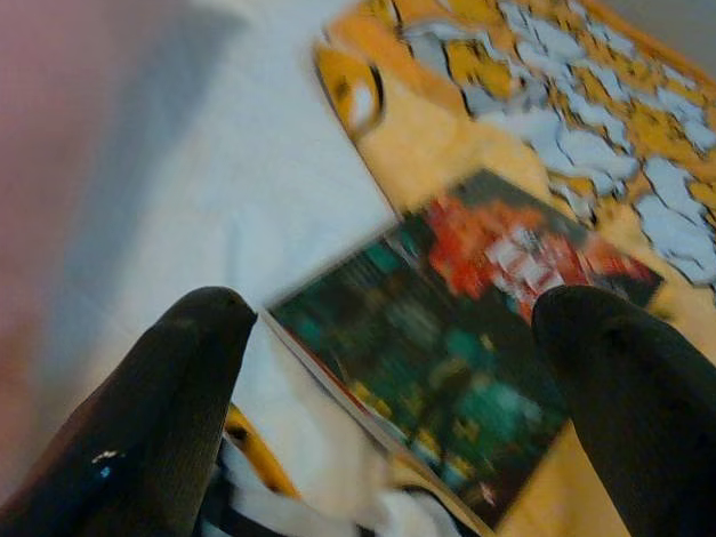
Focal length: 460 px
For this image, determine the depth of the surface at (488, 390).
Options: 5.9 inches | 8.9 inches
8.9 inches
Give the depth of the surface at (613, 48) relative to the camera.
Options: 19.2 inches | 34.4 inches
34.4 inches
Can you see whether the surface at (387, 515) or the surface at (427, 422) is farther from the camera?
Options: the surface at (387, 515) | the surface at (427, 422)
the surface at (427, 422)
